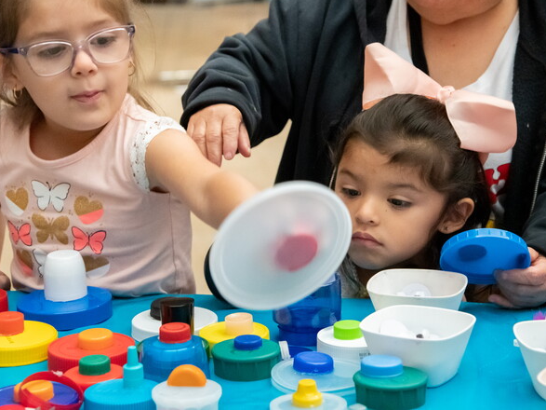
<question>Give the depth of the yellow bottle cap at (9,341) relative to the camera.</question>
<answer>Approx. 4.4 feet.</answer>
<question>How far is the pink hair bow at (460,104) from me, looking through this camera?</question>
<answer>Approx. 5.2 feet.</answer>
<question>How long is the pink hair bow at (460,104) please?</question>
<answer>Approx. 0.6 feet.</answer>
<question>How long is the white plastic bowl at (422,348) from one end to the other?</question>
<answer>Approx. 0.3 feet.</answer>
